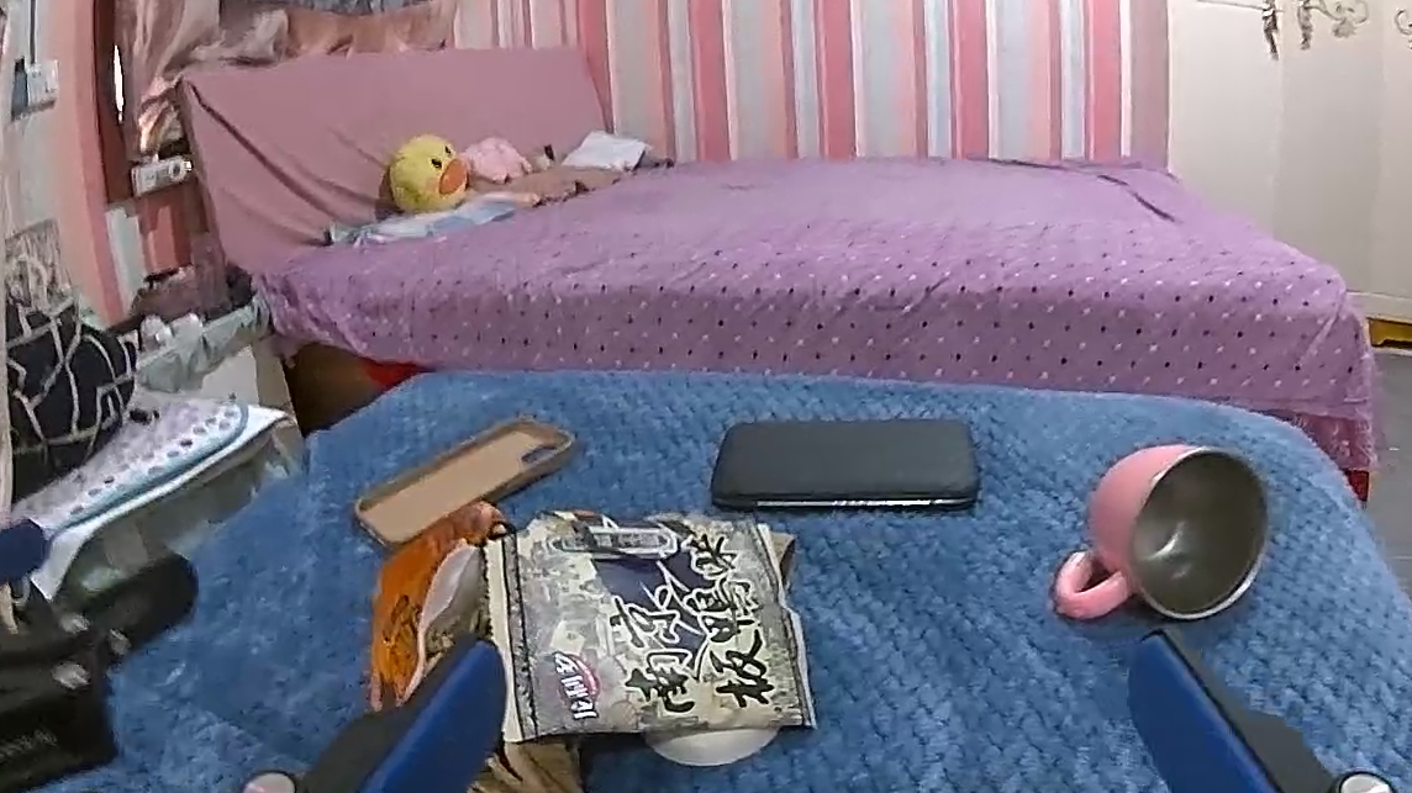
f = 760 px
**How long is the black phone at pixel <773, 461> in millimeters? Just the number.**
151

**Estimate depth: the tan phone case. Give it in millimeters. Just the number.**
483

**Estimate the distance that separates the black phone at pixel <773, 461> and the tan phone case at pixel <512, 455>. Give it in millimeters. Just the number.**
182

